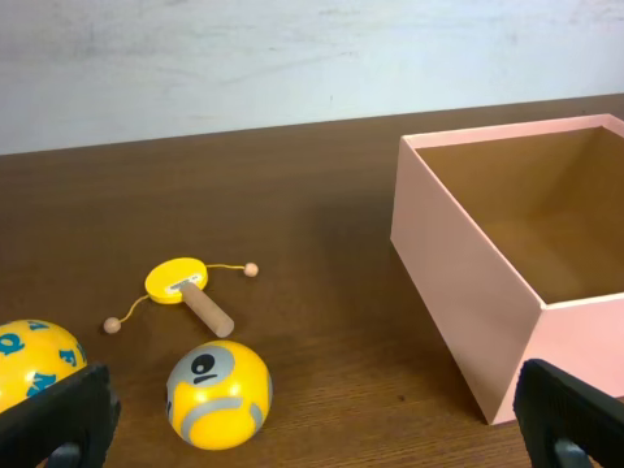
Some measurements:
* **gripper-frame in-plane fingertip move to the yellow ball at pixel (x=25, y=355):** Left 15.7 centimetres, down 8.4 centimetres.
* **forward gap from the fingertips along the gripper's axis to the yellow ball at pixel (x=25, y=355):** 10.1 centimetres.
